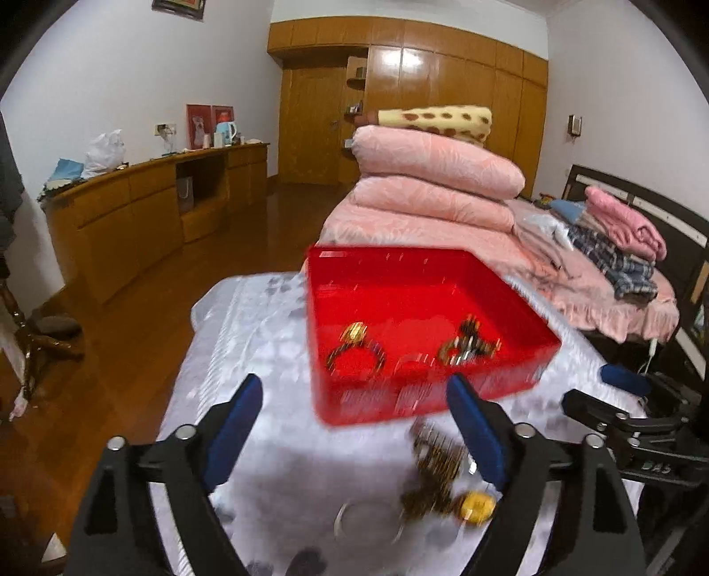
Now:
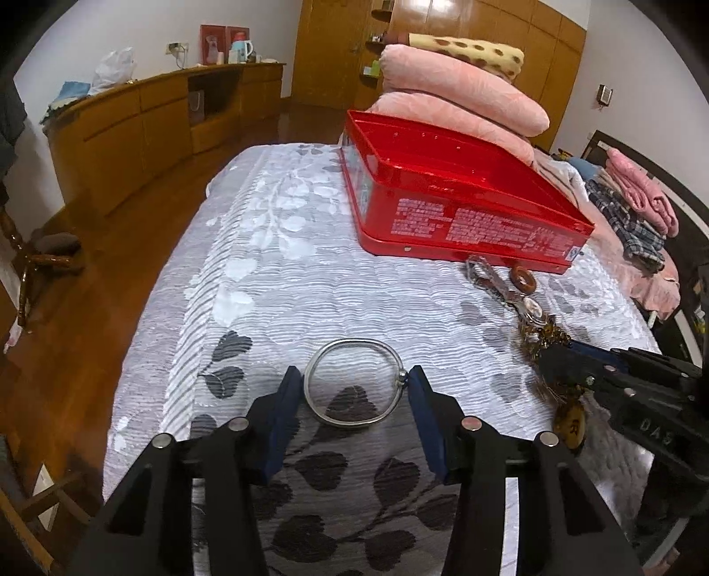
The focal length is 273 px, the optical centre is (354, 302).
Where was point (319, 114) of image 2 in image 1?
[305, 194]
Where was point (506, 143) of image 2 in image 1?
[484, 213]
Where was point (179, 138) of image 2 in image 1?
[170, 228]
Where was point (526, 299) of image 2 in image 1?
hidden
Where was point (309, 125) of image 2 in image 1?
[296, 207]
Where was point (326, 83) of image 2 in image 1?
[309, 160]
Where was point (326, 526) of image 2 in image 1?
out of view
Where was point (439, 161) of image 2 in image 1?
[406, 278]
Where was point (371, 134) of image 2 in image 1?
[334, 270]
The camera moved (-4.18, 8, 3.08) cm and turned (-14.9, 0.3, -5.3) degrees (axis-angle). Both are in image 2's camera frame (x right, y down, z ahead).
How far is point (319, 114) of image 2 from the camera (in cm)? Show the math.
Match in image 1: (305, 194)
Lens distortion: too large to triangulate
Depth: about 257.4 cm
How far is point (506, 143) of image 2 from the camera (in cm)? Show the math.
Match in image 1: (484, 213)
Lens distortion: too large to triangulate
Depth: about 74.8 cm
